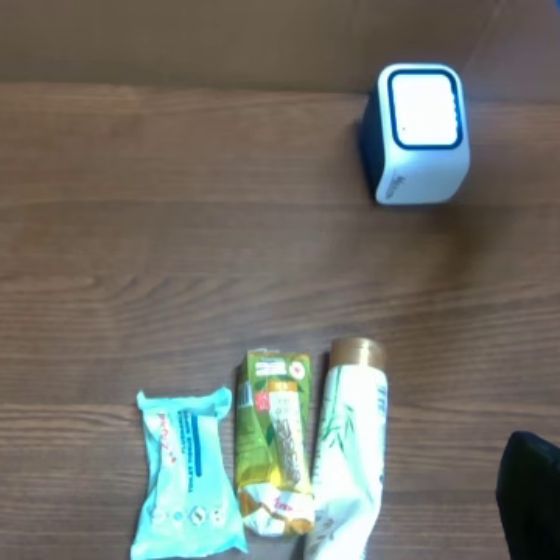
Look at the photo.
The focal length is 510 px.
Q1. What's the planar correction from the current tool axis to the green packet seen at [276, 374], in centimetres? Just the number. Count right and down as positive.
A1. (4.0, 16.9)

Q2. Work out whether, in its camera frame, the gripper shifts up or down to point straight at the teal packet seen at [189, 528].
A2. down

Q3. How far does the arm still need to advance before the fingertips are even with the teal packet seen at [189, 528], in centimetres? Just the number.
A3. 17.9

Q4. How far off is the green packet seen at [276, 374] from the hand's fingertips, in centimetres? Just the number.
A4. 30.9

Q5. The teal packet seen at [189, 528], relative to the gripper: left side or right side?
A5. left

